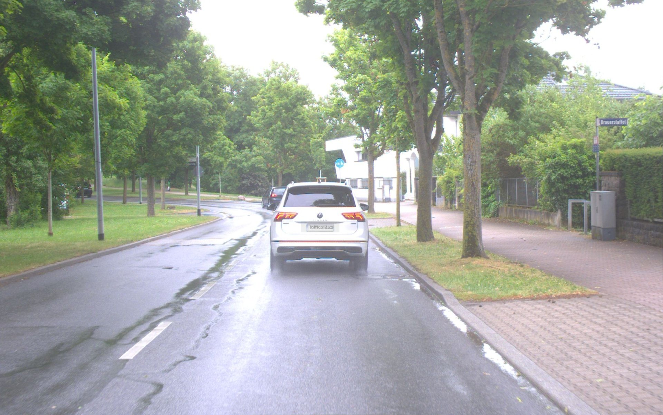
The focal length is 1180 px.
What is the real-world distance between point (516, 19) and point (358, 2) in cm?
640

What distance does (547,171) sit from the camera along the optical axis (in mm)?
37838

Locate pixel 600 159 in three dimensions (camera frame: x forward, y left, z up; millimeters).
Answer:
(34379, -7873, 1275)

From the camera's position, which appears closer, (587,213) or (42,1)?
(42,1)

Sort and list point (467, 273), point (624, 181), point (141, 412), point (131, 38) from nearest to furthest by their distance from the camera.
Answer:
point (141, 412), point (467, 273), point (131, 38), point (624, 181)

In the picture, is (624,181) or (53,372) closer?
(53,372)

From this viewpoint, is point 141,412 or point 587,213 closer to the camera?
point 141,412

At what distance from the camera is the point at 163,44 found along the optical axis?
27081mm

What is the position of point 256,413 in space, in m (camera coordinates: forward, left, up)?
(8.09, 0.50, -1.42)

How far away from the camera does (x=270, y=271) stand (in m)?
20.5

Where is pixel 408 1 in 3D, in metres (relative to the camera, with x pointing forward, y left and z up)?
(25.56, -1.72, 4.33)

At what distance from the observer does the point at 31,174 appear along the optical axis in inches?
1978

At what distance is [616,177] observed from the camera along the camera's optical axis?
29260mm

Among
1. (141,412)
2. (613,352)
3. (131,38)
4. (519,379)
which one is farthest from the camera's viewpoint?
(131,38)

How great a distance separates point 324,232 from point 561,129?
2144 centimetres

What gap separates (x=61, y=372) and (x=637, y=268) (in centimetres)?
1187

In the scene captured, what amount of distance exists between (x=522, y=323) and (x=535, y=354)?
215 cm

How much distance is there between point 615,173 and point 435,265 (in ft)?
34.0

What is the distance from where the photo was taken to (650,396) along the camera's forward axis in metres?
8.30

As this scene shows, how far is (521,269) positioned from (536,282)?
6.31 feet

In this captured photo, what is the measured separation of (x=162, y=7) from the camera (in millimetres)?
26156

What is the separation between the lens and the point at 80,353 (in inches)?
428

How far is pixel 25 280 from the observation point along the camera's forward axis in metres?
19.1
